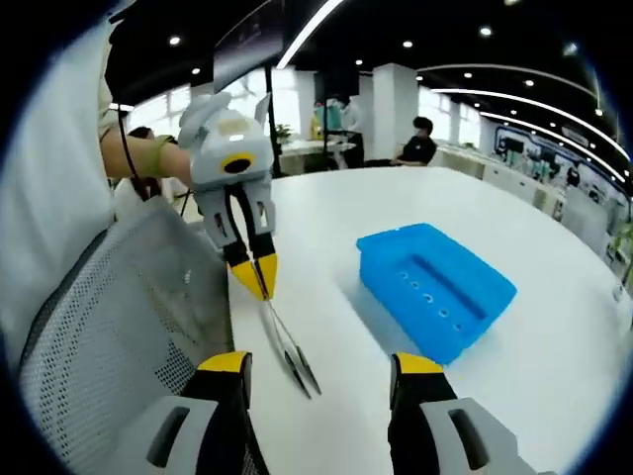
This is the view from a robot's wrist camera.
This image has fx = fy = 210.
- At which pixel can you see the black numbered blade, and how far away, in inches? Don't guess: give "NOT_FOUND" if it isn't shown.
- NOT_FOUND
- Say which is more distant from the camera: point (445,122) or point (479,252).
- Point (445,122).
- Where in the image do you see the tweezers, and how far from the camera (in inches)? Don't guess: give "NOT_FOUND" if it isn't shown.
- (301,357), 6.5 inches
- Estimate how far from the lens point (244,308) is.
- 8.8 inches.
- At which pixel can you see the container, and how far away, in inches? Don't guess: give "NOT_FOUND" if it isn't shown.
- (434,277), 9.6 inches
